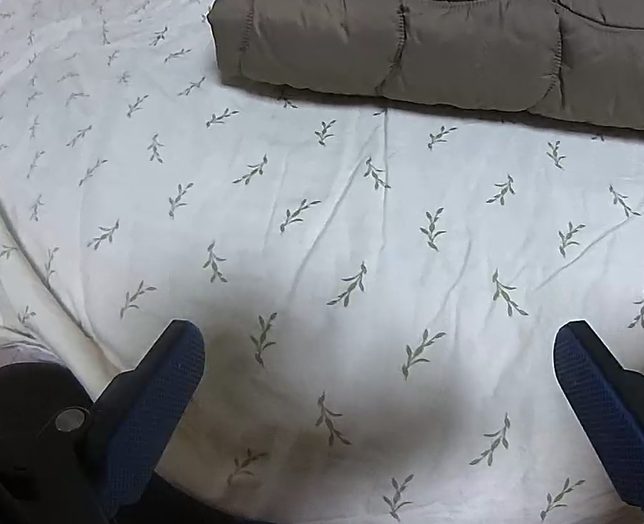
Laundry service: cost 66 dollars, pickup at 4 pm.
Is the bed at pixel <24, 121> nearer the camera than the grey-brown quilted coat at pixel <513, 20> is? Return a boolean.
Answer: False
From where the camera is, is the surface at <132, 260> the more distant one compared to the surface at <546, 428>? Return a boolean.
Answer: True
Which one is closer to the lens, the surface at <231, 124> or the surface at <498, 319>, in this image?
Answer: The surface at <498, 319> is in front.
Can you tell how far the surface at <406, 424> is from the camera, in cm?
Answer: Close to 19 cm.
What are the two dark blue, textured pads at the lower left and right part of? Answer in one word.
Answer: Gripper
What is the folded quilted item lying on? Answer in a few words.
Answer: A white sheet with leafy sprigs
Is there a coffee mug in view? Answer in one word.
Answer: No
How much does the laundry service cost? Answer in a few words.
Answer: 66 dollars
